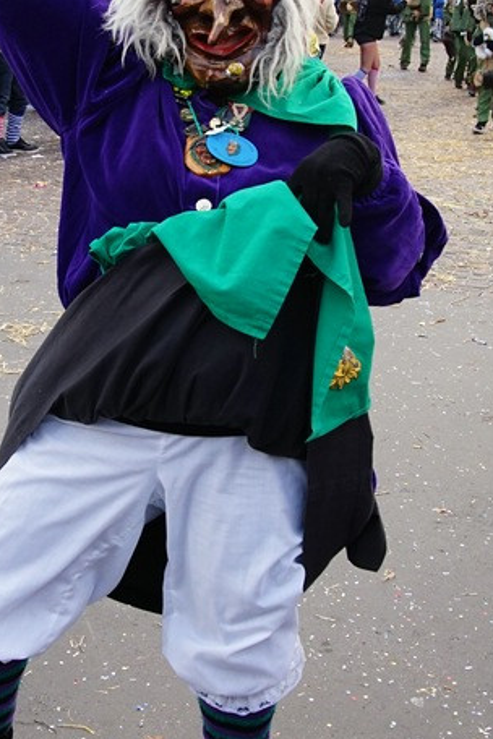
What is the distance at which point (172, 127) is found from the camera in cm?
231

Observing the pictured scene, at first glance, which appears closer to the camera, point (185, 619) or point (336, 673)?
point (185, 619)

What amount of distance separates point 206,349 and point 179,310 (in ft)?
0.28

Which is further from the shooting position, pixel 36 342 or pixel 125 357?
pixel 36 342

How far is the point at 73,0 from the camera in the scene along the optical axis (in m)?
2.38

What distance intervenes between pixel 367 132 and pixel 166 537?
85 cm

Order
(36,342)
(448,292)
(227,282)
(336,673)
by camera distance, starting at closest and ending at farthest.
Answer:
(227,282), (336,673), (36,342), (448,292)

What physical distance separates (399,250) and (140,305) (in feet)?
1.69

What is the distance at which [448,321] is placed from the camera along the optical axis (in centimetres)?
669

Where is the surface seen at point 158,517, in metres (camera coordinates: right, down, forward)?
(-0.17, 0.28, 2.47)

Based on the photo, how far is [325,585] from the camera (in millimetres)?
3802

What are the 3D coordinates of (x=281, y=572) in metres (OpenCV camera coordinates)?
(0.06, 0.36, 2.30)

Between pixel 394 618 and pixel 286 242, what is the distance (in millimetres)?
1733

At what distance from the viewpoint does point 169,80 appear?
233 centimetres

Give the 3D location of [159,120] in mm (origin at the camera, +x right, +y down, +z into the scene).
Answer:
(-159, -456, 2309)

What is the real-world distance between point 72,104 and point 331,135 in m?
0.51

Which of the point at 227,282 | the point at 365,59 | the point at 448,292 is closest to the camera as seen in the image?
the point at 227,282

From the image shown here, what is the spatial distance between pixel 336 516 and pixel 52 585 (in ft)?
1.70

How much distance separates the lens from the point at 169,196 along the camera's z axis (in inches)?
90.2

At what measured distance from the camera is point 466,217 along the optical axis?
31.0 feet

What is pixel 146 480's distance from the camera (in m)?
2.30

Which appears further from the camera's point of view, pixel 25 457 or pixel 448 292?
pixel 448 292

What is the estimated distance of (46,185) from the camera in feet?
31.2
